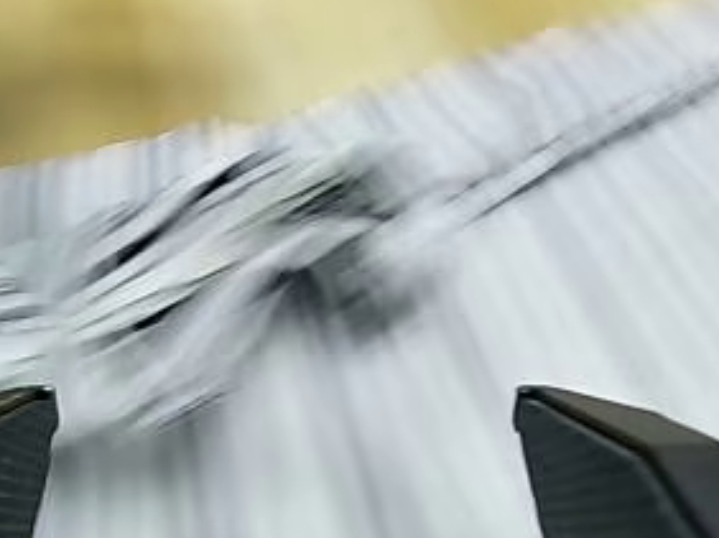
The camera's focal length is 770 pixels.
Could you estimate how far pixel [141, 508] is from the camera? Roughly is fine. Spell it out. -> One hundred fifty-nine millimetres
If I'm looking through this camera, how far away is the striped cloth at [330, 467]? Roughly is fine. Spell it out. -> One hundred sixty-four millimetres
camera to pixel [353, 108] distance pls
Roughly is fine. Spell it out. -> Two hundred fifty-nine millimetres
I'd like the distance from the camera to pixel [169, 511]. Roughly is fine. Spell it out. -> One hundred fifty-nine millimetres
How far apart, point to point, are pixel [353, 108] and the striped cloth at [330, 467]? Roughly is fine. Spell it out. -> One hundred thirty-four millimetres
